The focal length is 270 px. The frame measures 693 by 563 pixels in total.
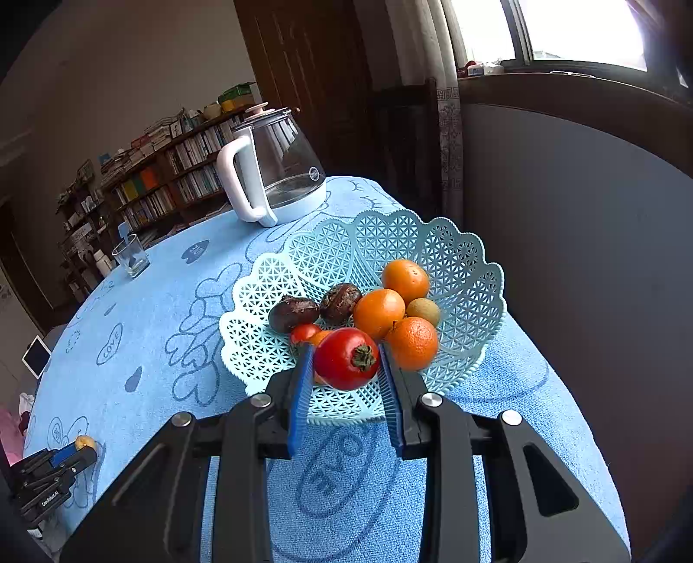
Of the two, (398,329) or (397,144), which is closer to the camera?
(398,329)

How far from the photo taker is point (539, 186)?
560 mm

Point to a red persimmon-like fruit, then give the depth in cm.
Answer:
(345, 357), 10.8 cm

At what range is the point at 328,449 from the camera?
0.492 ft

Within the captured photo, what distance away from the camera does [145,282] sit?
1.341 feet

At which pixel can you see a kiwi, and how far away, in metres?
(423, 311), 0.192 metres

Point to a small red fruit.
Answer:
(304, 332)

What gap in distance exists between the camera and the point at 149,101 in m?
1.317

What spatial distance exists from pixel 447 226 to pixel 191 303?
31.9 cm

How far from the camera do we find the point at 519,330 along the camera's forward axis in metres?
0.185

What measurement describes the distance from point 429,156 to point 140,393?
1223 mm

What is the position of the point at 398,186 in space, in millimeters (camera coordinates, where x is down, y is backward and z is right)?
(-530, -1357, 300)

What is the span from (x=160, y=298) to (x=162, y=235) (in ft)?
7.264

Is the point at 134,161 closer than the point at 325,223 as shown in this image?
No

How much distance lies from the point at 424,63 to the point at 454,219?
2.375ft

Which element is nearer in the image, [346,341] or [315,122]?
[346,341]

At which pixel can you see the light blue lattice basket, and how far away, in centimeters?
(455,247), 21.8 centimeters

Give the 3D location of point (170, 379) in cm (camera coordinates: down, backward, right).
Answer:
(10.0, -22.3, -18.2)

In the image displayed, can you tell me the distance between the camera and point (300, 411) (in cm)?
7.8

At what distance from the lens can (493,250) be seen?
0.940 m

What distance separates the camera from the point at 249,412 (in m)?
0.069
